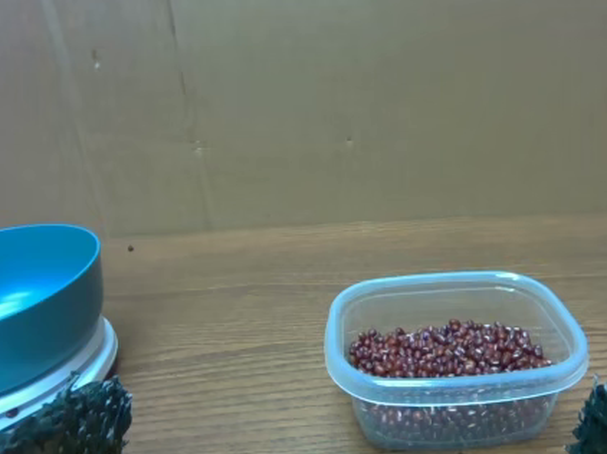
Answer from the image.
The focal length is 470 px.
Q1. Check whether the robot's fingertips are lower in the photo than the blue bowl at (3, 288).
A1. Yes.

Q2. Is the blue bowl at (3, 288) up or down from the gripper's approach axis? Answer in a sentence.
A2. The gripper should go down.

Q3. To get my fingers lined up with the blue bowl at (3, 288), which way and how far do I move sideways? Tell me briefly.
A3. 30.8 cm left.

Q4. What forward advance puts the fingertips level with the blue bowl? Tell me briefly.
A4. 27.1 cm from the fingertips.

